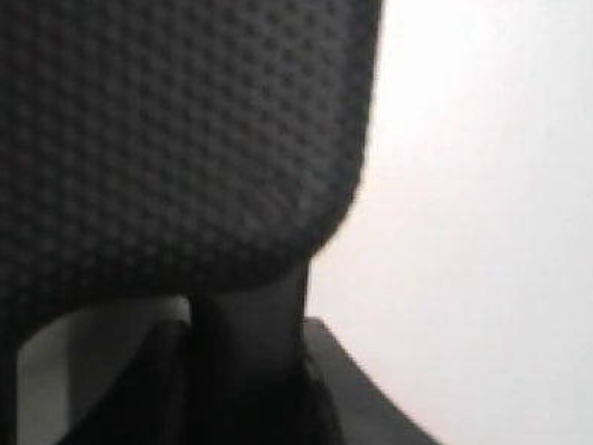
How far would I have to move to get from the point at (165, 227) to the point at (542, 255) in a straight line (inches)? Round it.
About 4 in apart.
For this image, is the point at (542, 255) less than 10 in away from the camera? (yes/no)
yes
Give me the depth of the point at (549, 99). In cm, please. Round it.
About 14 cm.
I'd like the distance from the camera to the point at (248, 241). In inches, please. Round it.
3 in, roughly.
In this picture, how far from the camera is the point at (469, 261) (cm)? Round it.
Approximately 15 cm.
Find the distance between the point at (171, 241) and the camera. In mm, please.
Close to 72 mm.
